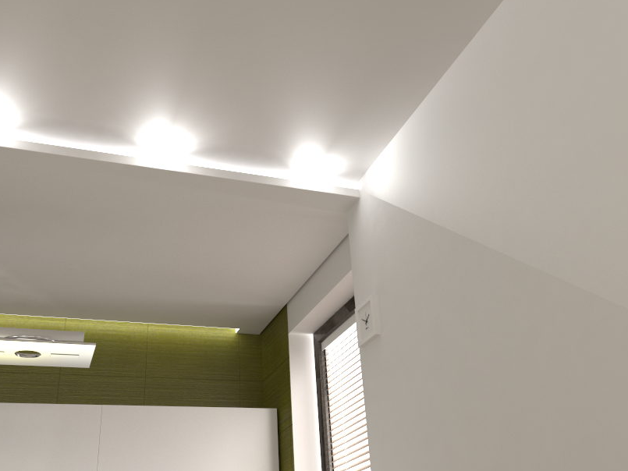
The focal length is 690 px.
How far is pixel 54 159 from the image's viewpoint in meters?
2.85

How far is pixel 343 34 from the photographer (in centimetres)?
242

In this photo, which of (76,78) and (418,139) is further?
(418,139)

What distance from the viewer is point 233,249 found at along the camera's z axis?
3.69m

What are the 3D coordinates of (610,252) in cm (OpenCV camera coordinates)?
(75, 4, 174)

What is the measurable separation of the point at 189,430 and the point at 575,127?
9.95ft

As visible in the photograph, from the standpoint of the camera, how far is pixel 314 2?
2282 mm

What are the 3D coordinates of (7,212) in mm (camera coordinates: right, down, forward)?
(-1406, -106, 3203)

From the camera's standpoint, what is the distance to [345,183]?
3321mm

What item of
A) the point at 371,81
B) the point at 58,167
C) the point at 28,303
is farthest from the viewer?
the point at 28,303

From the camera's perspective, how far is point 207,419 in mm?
4199

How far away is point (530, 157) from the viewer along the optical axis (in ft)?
6.85

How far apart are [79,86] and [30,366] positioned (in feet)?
7.72

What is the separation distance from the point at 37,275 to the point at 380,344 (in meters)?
2.03

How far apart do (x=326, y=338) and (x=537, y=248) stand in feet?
7.82

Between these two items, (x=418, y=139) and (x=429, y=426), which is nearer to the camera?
(x=429, y=426)

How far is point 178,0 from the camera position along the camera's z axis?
88.2 inches

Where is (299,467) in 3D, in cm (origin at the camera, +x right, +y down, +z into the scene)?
(-8, 135, 404)

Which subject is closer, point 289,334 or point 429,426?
point 429,426

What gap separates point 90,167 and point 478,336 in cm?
173

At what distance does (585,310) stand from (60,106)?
2.03m

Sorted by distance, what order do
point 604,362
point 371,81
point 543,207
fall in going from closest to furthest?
point 604,362
point 543,207
point 371,81

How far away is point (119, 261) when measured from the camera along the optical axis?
3.74 meters
